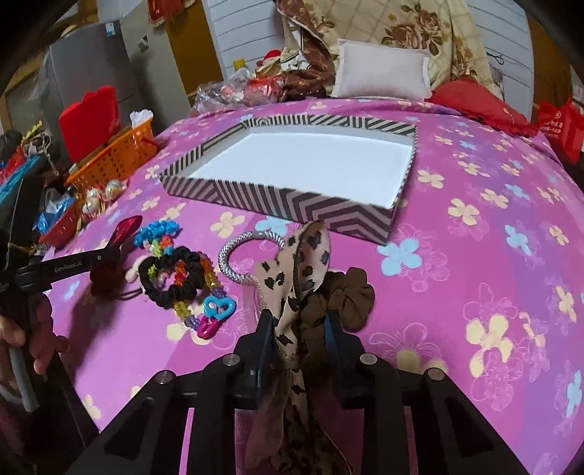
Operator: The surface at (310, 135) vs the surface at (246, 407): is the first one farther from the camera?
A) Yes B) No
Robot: A)
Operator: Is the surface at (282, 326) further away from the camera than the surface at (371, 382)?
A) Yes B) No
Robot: A)
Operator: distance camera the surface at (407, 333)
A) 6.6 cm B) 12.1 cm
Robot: B)
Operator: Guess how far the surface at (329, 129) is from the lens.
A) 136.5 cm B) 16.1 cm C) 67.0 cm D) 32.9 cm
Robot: D)
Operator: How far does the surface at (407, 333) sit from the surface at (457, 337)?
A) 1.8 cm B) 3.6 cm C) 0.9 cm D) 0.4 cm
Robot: B)
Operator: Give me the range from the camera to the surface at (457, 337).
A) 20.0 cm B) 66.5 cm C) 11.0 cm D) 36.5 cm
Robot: C)
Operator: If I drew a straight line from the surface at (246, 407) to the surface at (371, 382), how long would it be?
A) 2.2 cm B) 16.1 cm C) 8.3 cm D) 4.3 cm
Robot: D)
